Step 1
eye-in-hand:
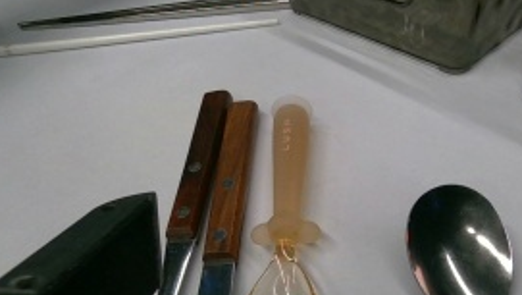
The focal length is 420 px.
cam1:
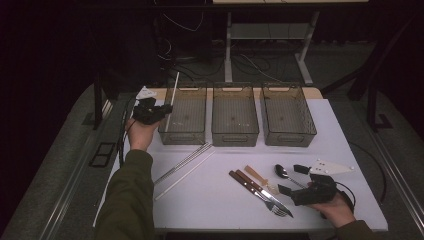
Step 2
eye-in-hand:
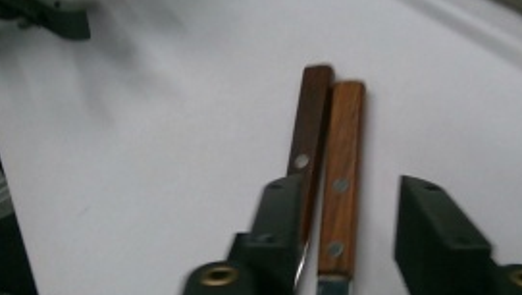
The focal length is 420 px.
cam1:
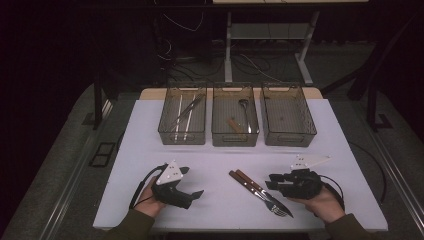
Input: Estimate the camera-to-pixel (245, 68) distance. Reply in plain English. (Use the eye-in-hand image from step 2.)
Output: The depth is 9.6 inches.
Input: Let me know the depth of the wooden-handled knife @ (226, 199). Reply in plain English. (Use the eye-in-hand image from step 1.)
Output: Maybe 7.1 inches.
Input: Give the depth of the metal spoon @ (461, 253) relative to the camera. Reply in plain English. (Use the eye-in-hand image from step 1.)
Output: Estimated at 5.2 inches.
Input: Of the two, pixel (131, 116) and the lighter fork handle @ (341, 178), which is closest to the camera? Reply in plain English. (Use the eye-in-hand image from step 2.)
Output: It looks like the lighter fork handle @ (341, 178) is nearer.
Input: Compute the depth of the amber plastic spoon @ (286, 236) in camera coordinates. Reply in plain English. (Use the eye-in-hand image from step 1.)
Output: Roughly 6.2 inches from the viewpoint.
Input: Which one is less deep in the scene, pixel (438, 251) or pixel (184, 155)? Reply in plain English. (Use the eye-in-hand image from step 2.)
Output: Pixel (438, 251) is in front.
